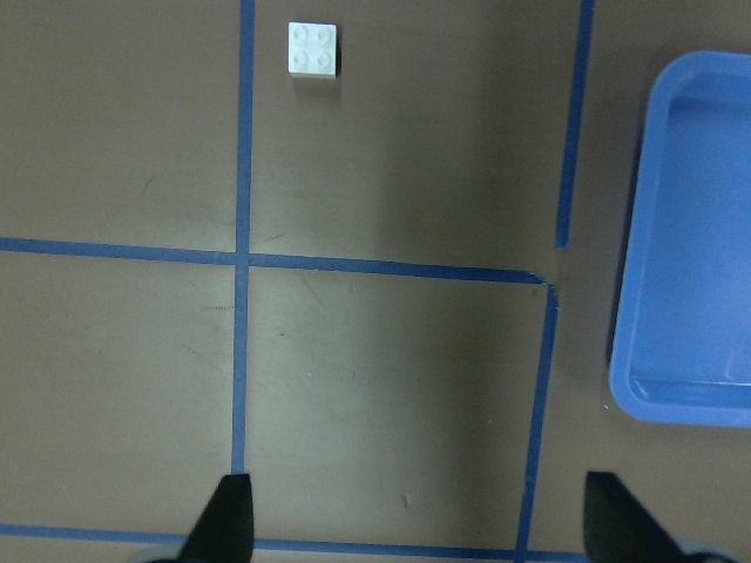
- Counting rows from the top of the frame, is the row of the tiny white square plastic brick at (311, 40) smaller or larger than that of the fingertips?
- smaller
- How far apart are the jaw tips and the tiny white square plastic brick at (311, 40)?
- 313 mm
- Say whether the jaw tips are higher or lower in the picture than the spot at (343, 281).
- lower
